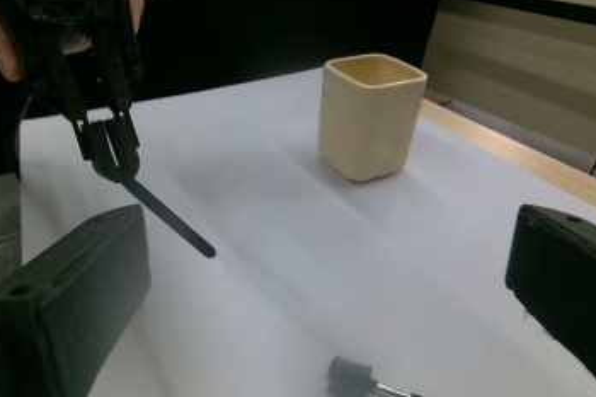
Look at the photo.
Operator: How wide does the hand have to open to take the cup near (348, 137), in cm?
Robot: 9.7 centimetres
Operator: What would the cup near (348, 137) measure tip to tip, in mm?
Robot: 140 millimetres
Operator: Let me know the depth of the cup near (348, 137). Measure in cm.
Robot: 36.5 centimetres
